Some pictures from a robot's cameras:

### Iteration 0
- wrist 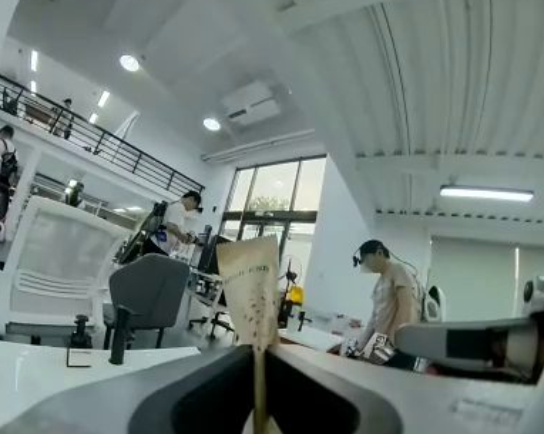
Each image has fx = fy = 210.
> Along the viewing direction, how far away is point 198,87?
17.0 feet
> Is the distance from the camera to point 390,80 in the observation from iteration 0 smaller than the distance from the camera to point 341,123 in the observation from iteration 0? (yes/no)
yes
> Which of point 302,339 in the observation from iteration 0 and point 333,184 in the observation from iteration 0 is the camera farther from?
point 333,184 in the observation from iteration 0

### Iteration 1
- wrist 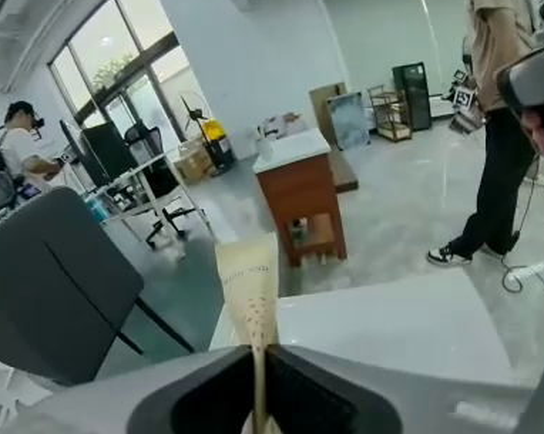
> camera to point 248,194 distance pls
7.2 feet
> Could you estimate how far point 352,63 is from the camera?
9.2 feet
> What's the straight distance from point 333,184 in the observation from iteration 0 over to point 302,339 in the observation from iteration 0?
12.6 feet
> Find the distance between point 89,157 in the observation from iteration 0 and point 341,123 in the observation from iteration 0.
18.3 feet
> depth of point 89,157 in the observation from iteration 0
13.6 feet
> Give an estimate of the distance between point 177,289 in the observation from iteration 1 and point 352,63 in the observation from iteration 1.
12.0 feet
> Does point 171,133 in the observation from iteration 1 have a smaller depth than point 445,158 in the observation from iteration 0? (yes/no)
no
